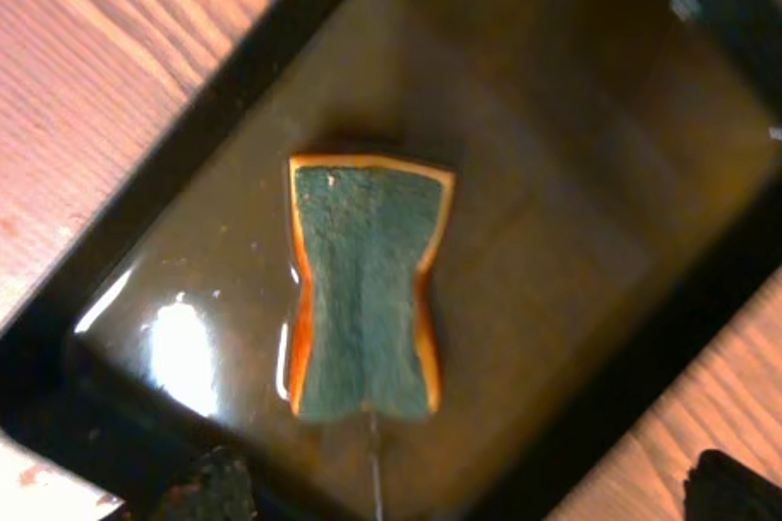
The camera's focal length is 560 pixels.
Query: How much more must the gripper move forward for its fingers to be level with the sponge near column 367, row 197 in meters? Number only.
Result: 0.105
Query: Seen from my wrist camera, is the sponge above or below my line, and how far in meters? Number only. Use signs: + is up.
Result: +0.017
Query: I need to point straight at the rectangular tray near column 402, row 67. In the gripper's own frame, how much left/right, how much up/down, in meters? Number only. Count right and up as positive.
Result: -0.023, +0.054
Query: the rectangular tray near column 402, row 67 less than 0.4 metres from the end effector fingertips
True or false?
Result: true
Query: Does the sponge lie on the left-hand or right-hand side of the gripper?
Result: left
